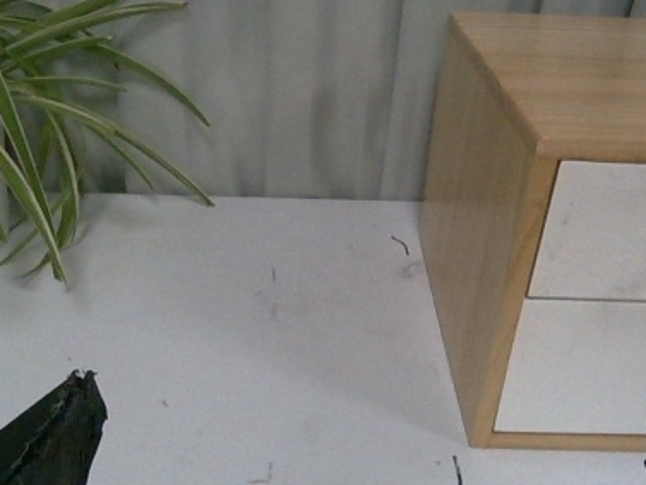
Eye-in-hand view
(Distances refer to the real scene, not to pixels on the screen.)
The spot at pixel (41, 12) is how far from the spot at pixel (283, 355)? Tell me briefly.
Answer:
Just about 37.5 centimeters.
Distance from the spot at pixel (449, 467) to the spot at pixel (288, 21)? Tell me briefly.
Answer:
Best guess: 39.4 centimeters.
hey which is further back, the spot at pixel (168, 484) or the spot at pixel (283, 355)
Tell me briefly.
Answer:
The spot at pixel (283, 355) is further.
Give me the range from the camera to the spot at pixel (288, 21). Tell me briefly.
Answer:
60.3 centimeters.
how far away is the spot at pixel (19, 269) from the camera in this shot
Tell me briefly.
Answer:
Its depth is about 57.8 centimeters.
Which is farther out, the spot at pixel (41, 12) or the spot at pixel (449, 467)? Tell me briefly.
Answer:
The spot at pixel (41, 12) is farther.
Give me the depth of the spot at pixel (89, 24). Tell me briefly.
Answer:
It's about 58.8 centimeters away.
